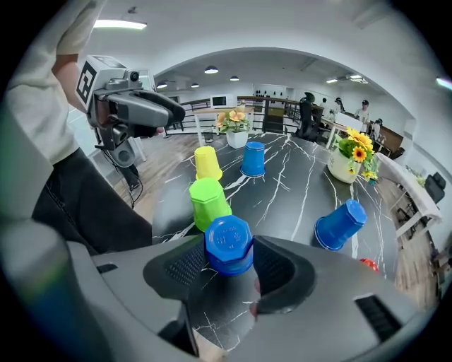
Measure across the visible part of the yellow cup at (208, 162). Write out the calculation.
Real size ≈ 5.4 cm
Endpoints: (195, 164), (217, 162)
Size in the image = sqrt((217 - 195)^2 + (164 - 162)^2) = 22 px
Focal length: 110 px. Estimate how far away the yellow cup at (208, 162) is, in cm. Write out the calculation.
Depth = focal length * real size / size in the image = 110 * 5.4 / 22 = 27.0 cm
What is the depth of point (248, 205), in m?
0.220
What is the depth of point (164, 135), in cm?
319.1
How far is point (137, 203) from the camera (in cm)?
115.6
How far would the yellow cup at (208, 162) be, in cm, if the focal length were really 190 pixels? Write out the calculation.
Depth = focal length * real size / size in the image = 190 * 5.4 / 22 = 46.6 cm
